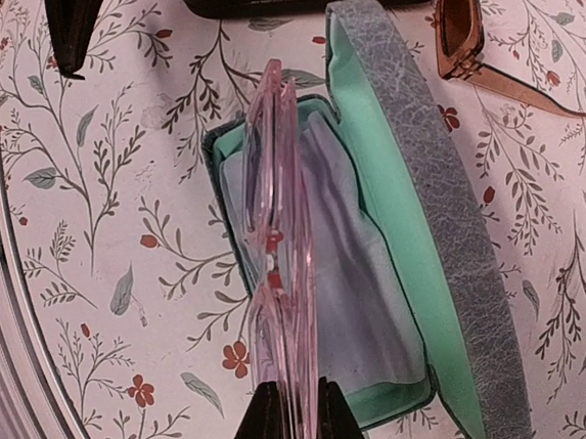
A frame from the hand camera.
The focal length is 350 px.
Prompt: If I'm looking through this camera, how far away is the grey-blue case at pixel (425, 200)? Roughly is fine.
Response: The grey-blue case at pixel (425, 200) sits about 9 cm away.

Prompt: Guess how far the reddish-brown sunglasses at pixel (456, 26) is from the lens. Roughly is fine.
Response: Close to 16 cm.

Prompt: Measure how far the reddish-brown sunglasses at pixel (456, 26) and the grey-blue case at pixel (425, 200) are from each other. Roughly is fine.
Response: Roughly 14 cm in a straight line.

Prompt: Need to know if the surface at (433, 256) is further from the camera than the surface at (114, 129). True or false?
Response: false

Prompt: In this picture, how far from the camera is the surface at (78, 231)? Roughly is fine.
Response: 18 cm.

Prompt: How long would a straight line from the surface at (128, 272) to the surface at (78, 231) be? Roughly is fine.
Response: That's roughly 4 cm.

